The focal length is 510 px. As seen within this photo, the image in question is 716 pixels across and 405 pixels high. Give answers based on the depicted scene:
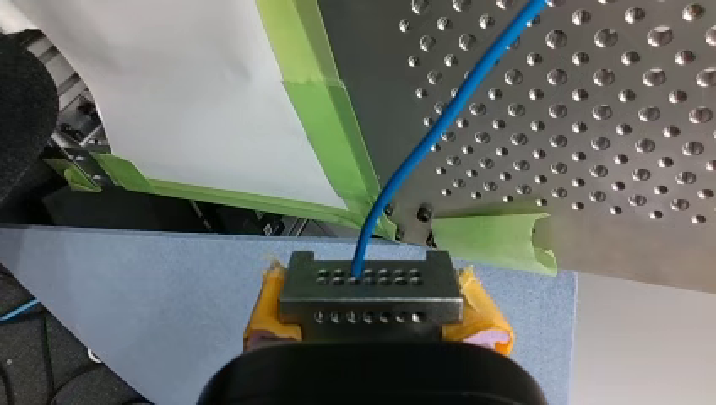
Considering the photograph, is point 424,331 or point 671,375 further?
point 671,375

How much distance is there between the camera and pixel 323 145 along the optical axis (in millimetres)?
353

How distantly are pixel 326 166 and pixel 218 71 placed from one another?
0.319 ft

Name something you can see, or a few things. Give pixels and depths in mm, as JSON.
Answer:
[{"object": "perforated metal worktop", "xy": [634, 108], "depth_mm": 237}]

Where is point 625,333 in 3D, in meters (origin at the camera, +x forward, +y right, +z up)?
(0.562, 0.292, -0.128)

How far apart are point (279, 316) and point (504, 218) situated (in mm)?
246

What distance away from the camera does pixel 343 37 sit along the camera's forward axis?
0.272 m

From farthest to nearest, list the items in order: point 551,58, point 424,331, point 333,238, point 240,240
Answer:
point 240,240 > point 333,238 > point 551,58 > point 424,331

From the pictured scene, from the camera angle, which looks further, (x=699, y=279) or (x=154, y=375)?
(x=154, y=375)

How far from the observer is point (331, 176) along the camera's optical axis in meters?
0.380

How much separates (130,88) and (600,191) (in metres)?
0.359

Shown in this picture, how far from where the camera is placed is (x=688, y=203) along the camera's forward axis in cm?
26.9

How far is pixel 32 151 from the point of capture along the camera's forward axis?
1.424ft

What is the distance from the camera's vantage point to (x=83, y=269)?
576 millimetres

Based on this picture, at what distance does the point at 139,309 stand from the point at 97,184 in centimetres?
15.4

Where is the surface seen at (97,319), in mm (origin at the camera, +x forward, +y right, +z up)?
(664, -342, -134)

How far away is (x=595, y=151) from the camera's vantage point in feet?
0.867

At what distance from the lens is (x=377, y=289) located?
112mm
